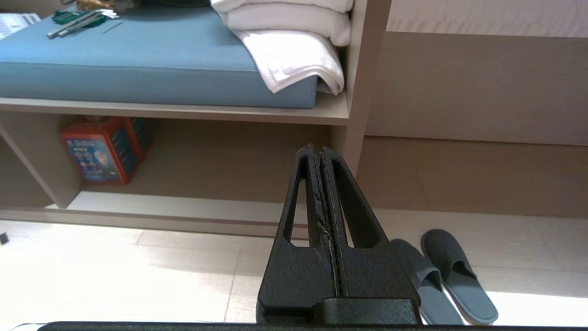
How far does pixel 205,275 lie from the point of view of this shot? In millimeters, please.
791 millimeters
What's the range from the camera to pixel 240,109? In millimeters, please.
616 millimeters
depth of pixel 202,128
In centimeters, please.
113.5 centimeters
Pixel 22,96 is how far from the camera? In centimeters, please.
62.9 centimeters
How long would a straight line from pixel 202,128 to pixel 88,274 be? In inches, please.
23.3 inches
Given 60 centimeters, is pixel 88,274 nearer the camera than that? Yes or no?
no
